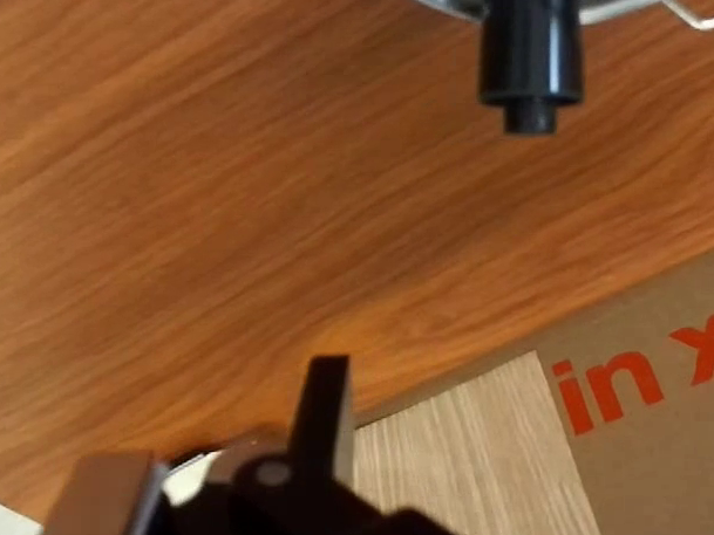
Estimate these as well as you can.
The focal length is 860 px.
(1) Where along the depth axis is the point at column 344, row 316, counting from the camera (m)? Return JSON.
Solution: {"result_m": 0.290}
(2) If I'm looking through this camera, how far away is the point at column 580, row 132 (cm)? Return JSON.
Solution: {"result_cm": 24.5}
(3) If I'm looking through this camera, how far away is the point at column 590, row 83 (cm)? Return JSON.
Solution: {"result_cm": 23.4}
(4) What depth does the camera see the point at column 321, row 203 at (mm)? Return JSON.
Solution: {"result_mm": 254}
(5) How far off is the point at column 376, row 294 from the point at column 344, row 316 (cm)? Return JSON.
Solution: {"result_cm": 1.5}
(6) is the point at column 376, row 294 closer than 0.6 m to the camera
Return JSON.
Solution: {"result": true}
